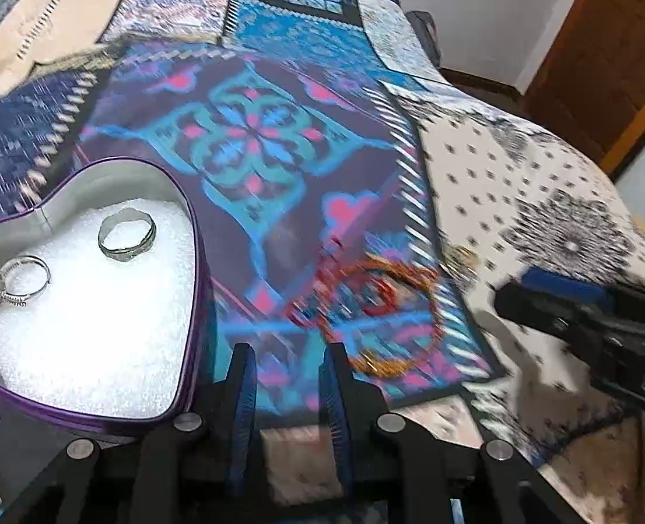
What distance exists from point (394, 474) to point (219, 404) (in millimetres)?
45

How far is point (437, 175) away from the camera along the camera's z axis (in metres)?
0.214

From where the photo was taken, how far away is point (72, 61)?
18.5 centimetres

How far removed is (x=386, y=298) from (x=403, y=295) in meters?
0.010

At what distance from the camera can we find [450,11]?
4.353 ft

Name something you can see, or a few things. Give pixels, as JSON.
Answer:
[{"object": "silver stone-set ring", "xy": [10, 281]}, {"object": "plain silver band", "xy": [127, 235]}]

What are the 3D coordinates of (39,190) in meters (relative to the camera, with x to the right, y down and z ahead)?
(-0.132, -0.034, 0.128)

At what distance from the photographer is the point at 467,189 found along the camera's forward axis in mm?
223

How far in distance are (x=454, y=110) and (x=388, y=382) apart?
0.745 ft

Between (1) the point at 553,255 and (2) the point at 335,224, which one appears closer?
(2) the point at 335,224

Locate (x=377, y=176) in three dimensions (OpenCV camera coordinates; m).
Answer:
(0.031, -0.047, 0.194)

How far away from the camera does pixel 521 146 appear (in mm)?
268

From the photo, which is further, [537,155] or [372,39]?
[372,39]

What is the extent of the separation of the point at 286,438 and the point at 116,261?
0.083m

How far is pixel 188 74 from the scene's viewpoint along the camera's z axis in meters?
0.190

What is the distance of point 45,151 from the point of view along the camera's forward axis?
0.138 metres

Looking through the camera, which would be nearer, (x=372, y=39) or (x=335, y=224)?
(x=335, y=224)

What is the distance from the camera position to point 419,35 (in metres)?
1.235
